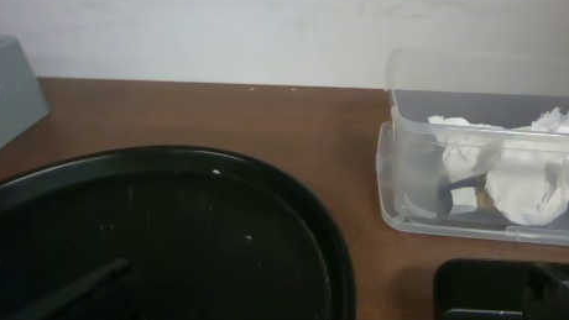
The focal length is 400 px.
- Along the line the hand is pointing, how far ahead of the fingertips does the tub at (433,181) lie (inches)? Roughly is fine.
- Around 8 inches.
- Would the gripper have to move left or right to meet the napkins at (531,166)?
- Right.
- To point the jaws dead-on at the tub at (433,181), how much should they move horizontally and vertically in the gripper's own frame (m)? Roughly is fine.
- Right: 0.08 meters; down: 0.10 meters.
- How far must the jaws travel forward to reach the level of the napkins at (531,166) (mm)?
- Around 197 millimeters.
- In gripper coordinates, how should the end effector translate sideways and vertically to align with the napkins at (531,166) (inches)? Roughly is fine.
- Right: 6 inches; down: 3 inches.
